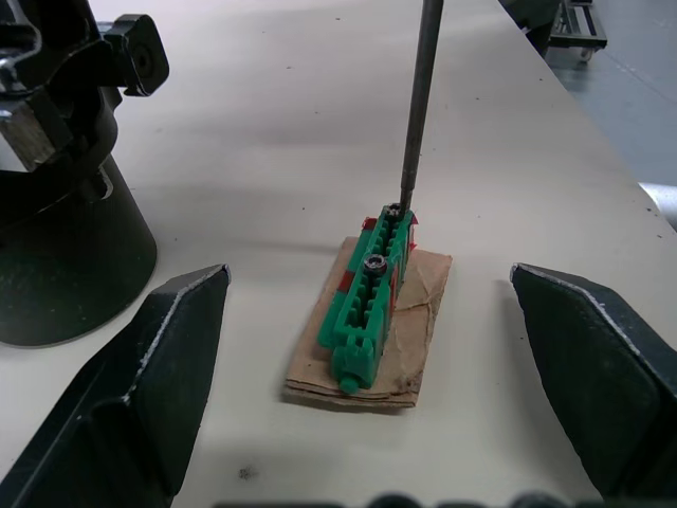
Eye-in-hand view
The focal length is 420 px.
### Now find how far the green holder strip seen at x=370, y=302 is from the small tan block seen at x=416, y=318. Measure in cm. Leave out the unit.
1.6

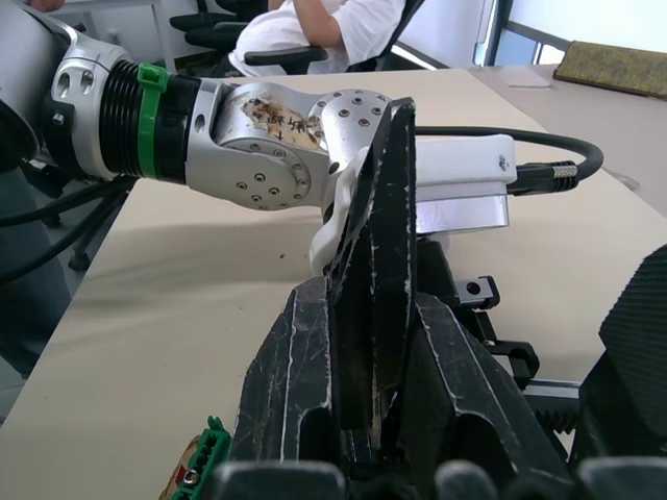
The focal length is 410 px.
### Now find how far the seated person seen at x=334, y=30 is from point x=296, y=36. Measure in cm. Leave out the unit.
10.7

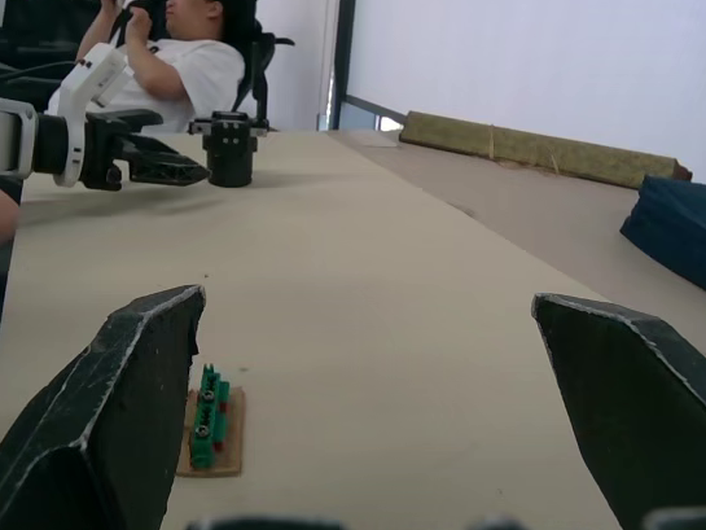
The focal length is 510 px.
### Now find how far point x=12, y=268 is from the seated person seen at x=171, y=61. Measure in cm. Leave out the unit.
110.4

